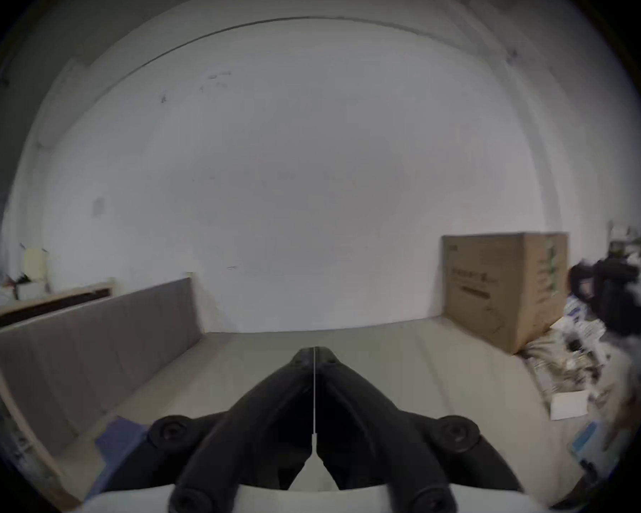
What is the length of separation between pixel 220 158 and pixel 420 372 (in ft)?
4.762

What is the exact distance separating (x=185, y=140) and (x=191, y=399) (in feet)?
4.780

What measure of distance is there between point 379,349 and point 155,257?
1.448 metres

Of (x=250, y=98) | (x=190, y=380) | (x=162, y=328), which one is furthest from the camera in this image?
(x=250, y=98)

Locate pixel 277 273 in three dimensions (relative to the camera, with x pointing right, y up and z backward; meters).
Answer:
(-0.233, -0.093, -1.077)

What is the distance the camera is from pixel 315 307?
108.9cm

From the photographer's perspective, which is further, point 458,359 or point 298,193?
point 298,193

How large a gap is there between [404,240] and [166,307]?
1294mm

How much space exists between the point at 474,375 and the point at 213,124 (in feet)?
6.007

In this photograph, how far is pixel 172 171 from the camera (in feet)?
3.370

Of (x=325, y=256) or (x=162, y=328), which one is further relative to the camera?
(x=325, y=256)

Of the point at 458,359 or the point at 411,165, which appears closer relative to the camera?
the point at 458,359

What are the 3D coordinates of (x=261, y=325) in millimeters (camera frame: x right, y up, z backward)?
(-341, -401, -1095)

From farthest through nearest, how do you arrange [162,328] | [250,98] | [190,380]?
[250,98] → [162,328] → [190,380]

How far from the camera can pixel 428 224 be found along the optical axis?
1068 millimetres

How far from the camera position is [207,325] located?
1.094 metres

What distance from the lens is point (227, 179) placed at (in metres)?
1.041

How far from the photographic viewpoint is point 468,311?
84.6 centimetres

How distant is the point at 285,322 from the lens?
109.4 centimetres

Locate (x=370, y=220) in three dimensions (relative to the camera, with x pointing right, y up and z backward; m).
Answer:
(0.272, 0.195, -1.064)

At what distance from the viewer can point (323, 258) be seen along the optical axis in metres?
1.073

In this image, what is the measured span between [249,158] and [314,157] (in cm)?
37.6

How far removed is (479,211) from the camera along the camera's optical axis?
1.060 meters
